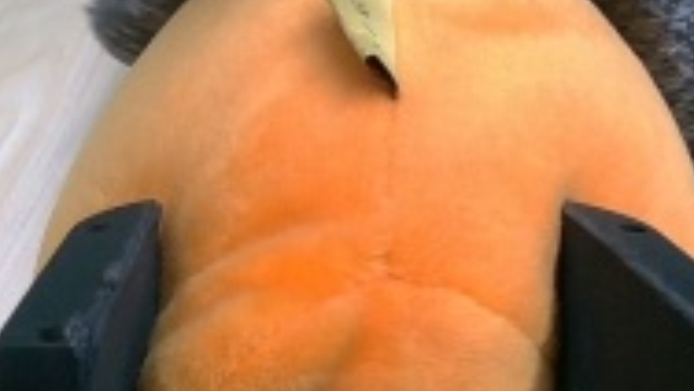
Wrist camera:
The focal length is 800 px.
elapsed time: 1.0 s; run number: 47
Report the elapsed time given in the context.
1.0 s
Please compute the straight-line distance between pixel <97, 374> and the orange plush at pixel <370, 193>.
35 millimetres.
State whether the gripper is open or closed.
The gripper is open.
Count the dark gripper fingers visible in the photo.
There are two dark gripper fingers.
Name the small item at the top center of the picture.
A tan tag
